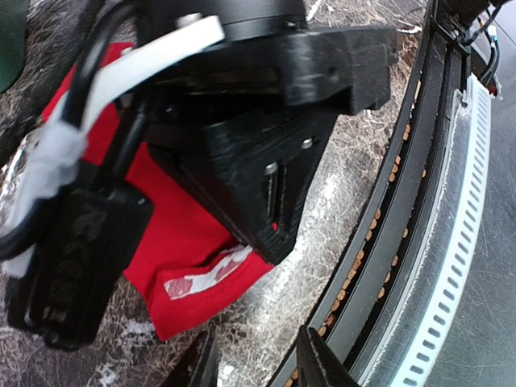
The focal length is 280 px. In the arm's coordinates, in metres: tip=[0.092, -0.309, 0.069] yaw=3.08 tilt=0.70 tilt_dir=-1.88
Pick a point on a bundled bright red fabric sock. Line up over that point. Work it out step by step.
Bundled bright red fabric sock: pixel (190, 269)
Where the gripper would land: (234, 311)
Offset right in the picture ~ -0.024 m
Offset up in the picture ~ 0.026 m
Picture right, in the arm's axes = (cos(yaw), sin(yaw)) = (cos(3.08), sin(3.08)) = (-0.998, 0.062)
Picture up, in the arm's axes = (-sin(yaw), cos(yaw)) = (-0.062, -0.998)
Move = offset right * picture right + offset up * picture up = -0.024 * (-0.998, 0.062) + 0.026 * (-0.062, -0.998) = (0.022, -0.027) m
Goal = tip + move = (0.092, -0.309) + (0.022, -0.027) = (0.114, -0.336) m
Distance to move = sqrt(0.022**2 + (-0.027)**2) = 0.035 m
Lined up already (within 0.02 m)? 0.035 >= 0.02, so no
